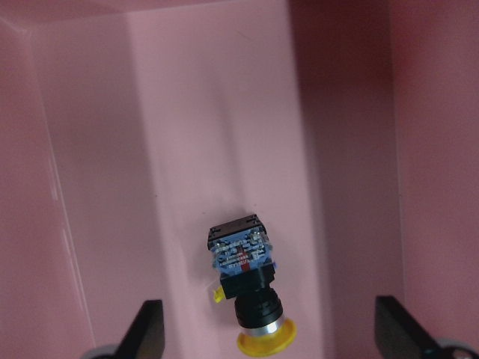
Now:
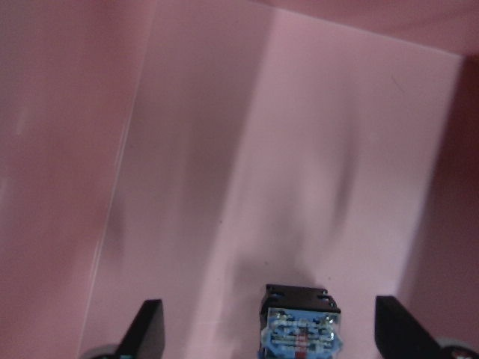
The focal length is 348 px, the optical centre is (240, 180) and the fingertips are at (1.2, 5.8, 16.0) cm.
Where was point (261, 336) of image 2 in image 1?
[212, 265]
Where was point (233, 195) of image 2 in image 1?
[157, 172]
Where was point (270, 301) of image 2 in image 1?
[209, 237]
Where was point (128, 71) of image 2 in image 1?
[31, 110]
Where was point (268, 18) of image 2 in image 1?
[122, 23]
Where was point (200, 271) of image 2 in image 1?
[157, 239]
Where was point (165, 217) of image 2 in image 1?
[112, 210]
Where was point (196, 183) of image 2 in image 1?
[124, 174]
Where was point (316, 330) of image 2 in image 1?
[249, 244]
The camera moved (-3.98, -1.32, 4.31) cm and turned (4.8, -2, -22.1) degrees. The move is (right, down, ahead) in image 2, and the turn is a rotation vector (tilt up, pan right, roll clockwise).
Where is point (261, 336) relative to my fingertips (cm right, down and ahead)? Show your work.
Match in image 1: (212, 265)
Lens distortion: small
Corrected for the turn = (212, 265) rotated by (-4.8, 2, 22.1) degrees = (187, 281)
Disparity in x = 187 - 261 = -74 px
Pixels from centre = 187 - 240 = -53 px
Depth = (focal length * move right - pixels from centre * move ahead) / disparity = (348 * (-3.98) - (-53) * 4.31) / (-74) = (-1385.04 - (-228.43)) / (-74) = -1156.61 / (-74) = 15.6 cm
Right of the camera = (x - centre x) * depth / focal length = (261 - 240) * 15.6 / 348 = 0.9 cm
Down from the camera = (y - centre y) * depth / focal length = (336 - 180) * 15.6 / 348 = 7.0 cm
Offset = (right, down, depth) - fingertips = (0.9, 7.0, 15.6) - (1.2, 5.8, 16.0) = (-0.3, 1.2, -0.4) cm
Between the fingers? maybe
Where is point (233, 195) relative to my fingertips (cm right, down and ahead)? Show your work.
Match in image 1: (157, 172)
Lens distortion: small
Corrected for the turn = (157, 172) rotated by (-4.8, 2, 22.1) degrees = (173, 172)
Disparity in x = 173 - 233 = -60 px
Pixels from centre = 173 - 240 = -67 px
Depth = (focal length * move right - pixels from centre * move ahead) / disparity = (348 * (-3.98) - (-67) * 4.31) / (-60) = (-1385.04 - (-288.77)) / (-60) = -1096.27 / (-60) = 18.3 cm
Right of the camera = (x - centre x) * depth / focal length = (233 - 240) * 18.3 / 348 = -0.4 cm
Down from the camera = (y - centre y) * depth / focal length = (195 - 180) * 18.3 / 348 = 0.8 cm
Offset = (right, down, depth) - fingertips = (-0.4, 0.8, 18.3) - (1.2, 5.8, 16.0) = (-1.6, -5.0, 2.3) cm
Between the fingers? no
